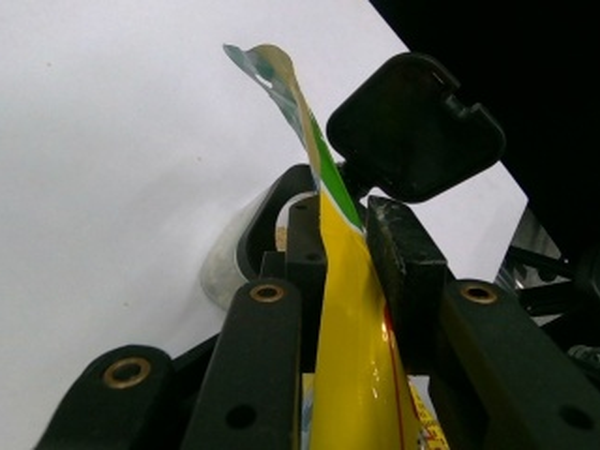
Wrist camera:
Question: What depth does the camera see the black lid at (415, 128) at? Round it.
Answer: It's about 0.20 meters away.

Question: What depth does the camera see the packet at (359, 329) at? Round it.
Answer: It's about 0.08 meters away.

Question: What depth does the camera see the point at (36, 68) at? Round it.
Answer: It's about 0.25 meters away.

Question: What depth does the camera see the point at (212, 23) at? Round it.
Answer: It's about 0.32 meters away.

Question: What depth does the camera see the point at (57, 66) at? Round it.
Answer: It's about 0.26 meters away.

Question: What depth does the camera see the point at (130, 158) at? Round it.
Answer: It's about 0.26 meters away.

